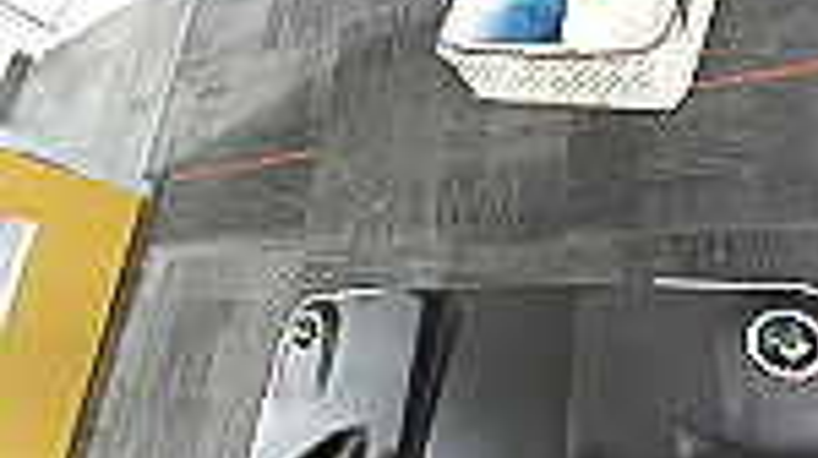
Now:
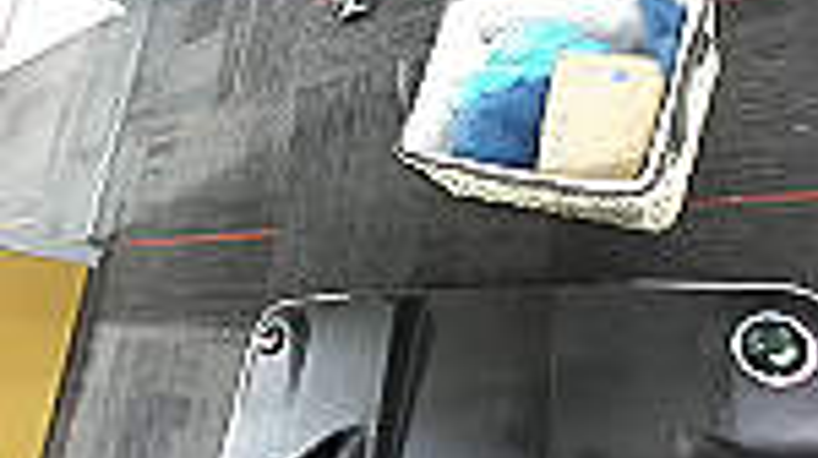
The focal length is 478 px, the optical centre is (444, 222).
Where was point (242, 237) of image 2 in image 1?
[288, 158]
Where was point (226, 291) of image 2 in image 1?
[271, 205]
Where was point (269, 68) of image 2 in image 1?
[315, 13]
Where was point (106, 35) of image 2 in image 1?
[159, 2]
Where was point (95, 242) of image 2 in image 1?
[149, 176]
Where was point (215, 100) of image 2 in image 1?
[263, 46]
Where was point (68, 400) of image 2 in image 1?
[119, 314]
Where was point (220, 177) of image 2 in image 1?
[267, 110]
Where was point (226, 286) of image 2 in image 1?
[271, 201]
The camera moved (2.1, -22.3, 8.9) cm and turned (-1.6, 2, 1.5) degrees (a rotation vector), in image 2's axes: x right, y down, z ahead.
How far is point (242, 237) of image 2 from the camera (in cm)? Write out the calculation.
Match in image 1: (288, 158)
Lens distortion: small
With the camera's turn undone = (288, 158) rotated by (1.6, -2, -1.5) degrees = (267, 148)
Parallax in y = 148 - 237 = -89 px
Pixels from centre = 148 - 222 = -74 px
Depth = (focal length * move down - pixels from centre * move ahead) / parallax = (478 * (-22.3) - (-74) * 8.9) / (-89) = (-10659.4 - (-658.6)) / (-89) = -10000.8 / (-89) = 112.4 cm
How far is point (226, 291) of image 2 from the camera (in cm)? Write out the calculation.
Match in image 1: (271, 205)
Lens distortion: small
With the camera's turn undone = (271, 205) rotated by (1.6, -2, -1.5) degrees = (251, 196)
Parallax in y = 196 - 291 = -95 px
Pixels from centre = 196 - 222 = -26 px
Depth = (focal length * move down - pixels from centre * move ahead) / parallax = (478 * (-22.3) - (-26) * 8.9) / (-95) = (-10659.4 - (-231.4)) / (-95) = -10428 / (-95) = 109.8 cm
